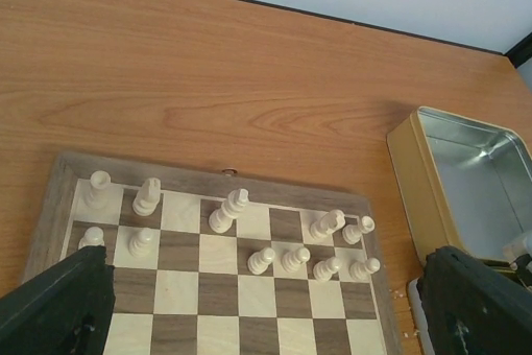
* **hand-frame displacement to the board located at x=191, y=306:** 5.4 centimeters to the left, 16.4 centimeters down, 13.3 centimeters forward
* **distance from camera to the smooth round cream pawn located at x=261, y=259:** 30.6 centimeters
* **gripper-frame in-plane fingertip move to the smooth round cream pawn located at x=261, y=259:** 0.5 centimeters to the left, 14.9 centimeters down
